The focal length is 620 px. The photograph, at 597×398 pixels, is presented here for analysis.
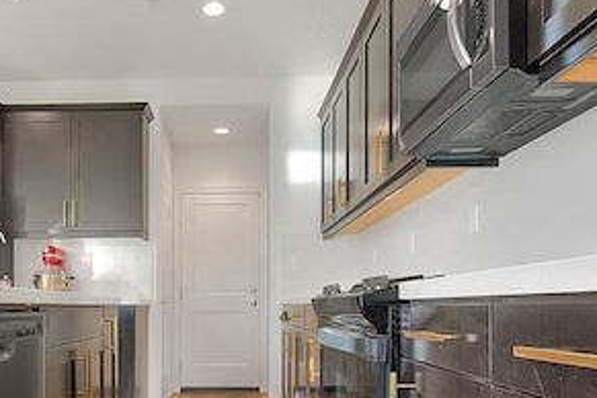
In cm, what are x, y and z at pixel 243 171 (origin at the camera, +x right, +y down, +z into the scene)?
(-63, -29, 687)

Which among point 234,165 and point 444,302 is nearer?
point 444,302

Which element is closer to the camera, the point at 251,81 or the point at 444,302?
the point at 444,302

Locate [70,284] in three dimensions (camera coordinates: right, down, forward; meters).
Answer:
(-1.92, 0.72, 4.98)

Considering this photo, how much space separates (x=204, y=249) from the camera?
6693mm

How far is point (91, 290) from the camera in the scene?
199 inches

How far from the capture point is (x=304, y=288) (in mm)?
5297

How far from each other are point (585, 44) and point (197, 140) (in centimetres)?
543

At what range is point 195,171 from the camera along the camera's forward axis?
6.79 metres

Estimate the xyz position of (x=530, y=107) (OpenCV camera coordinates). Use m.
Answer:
(0.60, -0.24, 1.91)

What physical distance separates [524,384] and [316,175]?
4371 millimetres

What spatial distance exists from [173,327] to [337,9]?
358cm

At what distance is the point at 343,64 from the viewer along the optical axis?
4.11 metres

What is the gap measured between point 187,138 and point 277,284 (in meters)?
2.01

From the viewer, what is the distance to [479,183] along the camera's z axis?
105 inches

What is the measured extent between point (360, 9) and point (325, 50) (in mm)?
678

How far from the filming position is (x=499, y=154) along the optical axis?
2450mm

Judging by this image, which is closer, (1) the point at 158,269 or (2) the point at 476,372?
(2) the point at 476,372

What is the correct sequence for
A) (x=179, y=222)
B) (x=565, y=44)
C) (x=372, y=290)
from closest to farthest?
(x=565, y=44) → (x=372, y=290) → (x=179, y=222)

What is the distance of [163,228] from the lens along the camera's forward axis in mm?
5621

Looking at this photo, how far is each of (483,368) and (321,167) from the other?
3974 millimetres

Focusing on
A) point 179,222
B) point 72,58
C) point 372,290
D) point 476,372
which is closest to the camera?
point 476,372

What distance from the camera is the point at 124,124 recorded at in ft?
16.1
